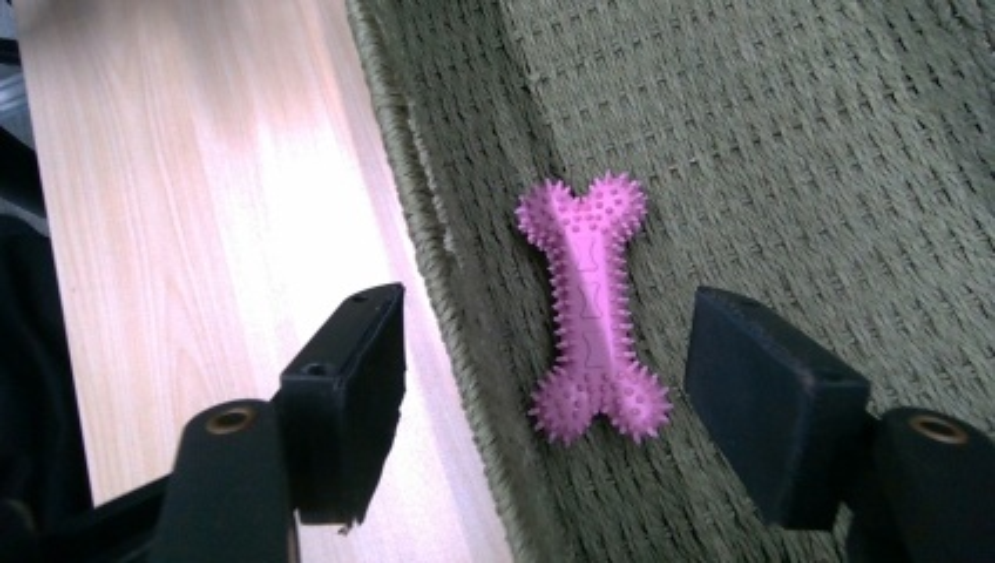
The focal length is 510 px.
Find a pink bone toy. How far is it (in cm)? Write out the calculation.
Location: (592, 308)
Edges: (575, 194), (600, 413)
Size in the image = sqrt((600 - 575)^2 + (413 - 194)^2) = 220 px
Physical size ≈ 9.5 cm
Depth = focal length * physical size / size in the image = 510 * 9.5 / 220 = 22.0 cm
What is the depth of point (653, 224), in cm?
24.9
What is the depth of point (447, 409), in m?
0.252
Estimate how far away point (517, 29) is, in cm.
27.9
